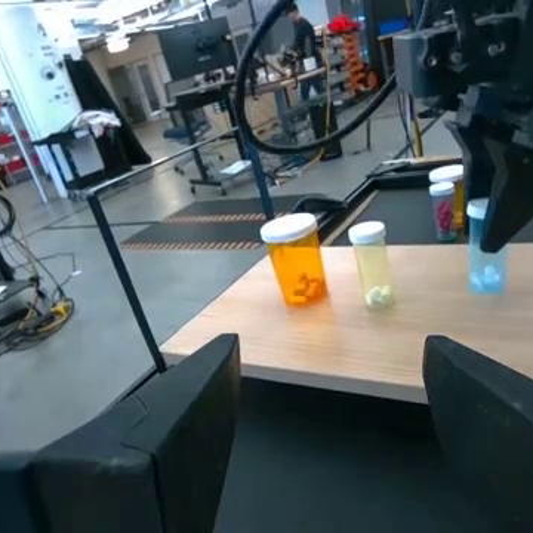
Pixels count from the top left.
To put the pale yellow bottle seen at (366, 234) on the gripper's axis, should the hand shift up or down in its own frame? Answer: down
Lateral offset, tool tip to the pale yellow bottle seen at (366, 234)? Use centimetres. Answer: 4.5 cm right
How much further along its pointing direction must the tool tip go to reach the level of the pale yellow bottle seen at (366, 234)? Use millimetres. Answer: roughly 243 mm
